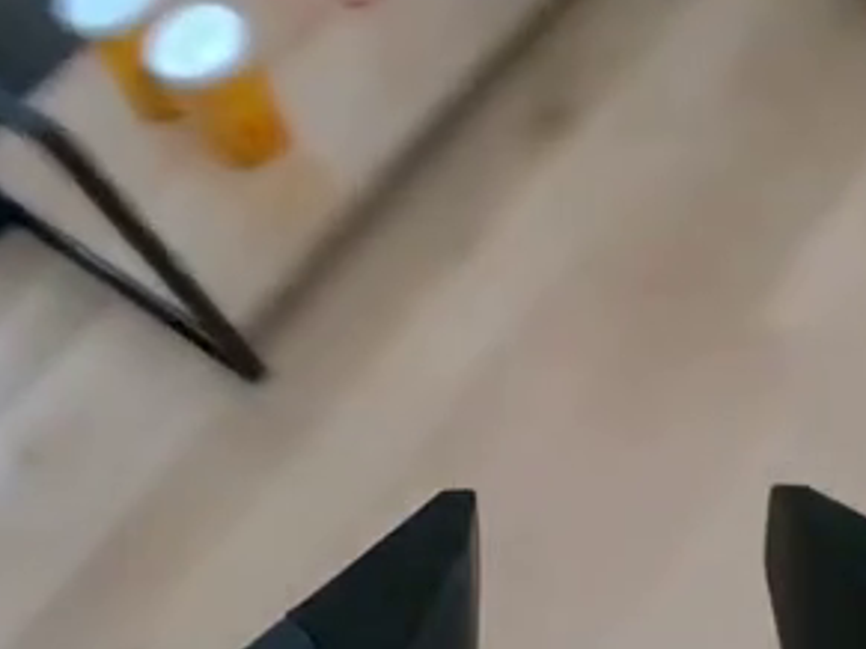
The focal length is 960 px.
In the real world, how wide is the small orange medicine bottle at pixel 200,43? In inches, please. Answer in a sentence.
=> Edge to edge, the small orange medicine bottle at pixel 200,43 spans 1.6 inches.
What's the span of the small orange medicine bottle at pixel 200,43 along its longest direction? In inches, please. Answer in a sentence.
=> The overall length of the small orange medicine bottle at pixel 200,43 works out to 2.9 inches.
